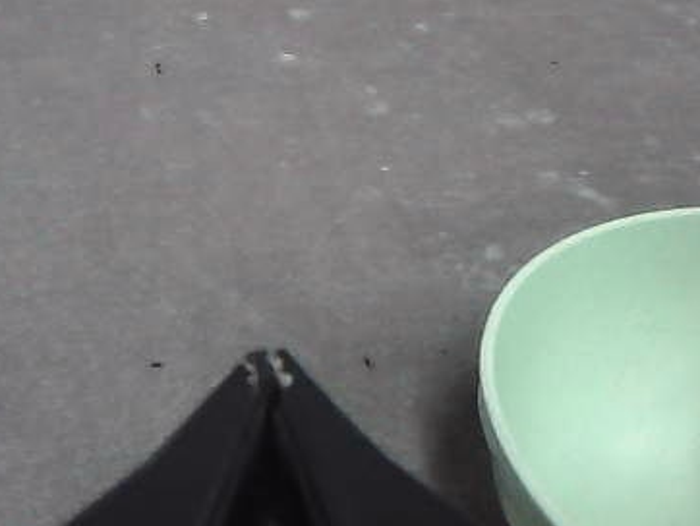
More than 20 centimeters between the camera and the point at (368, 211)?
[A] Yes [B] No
A
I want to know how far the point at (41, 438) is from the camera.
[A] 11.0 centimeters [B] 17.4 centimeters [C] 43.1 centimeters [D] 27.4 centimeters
D
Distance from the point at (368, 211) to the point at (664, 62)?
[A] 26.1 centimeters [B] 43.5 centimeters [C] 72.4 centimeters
A
